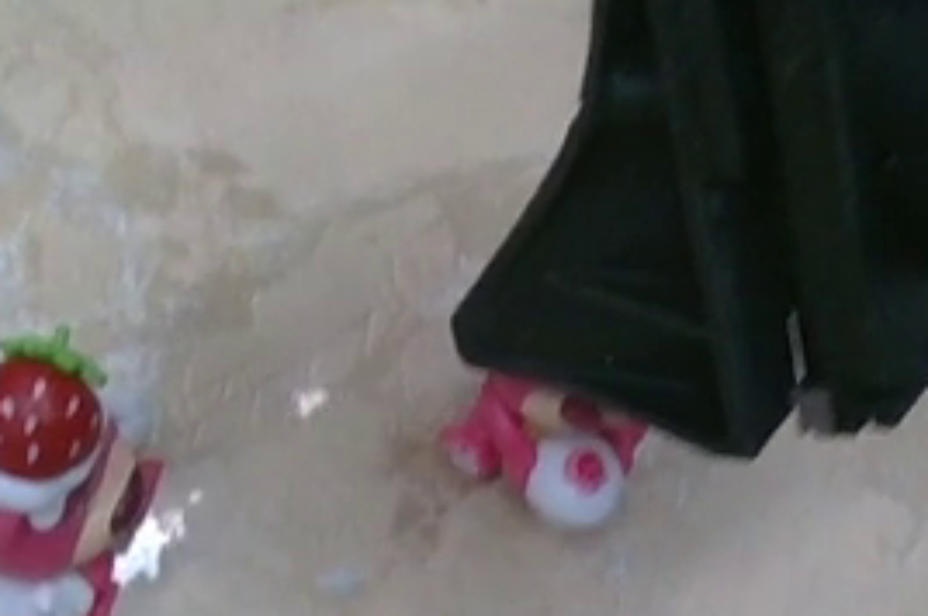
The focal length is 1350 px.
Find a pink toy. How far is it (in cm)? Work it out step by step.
Location: (559, 448)
Endpoints: (465, 417), (621, 485)
Span in pixels = √((621 - 465)² + (485 - 417)²) = 170 px
Actual span ≈ 3.9 cm
Depth = focal length × actual span / span in pixels = 1350 × 3.9 / 170 = 31.0 cm
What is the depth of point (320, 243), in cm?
32.8
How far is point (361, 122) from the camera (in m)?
0.345
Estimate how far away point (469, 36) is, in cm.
36.8
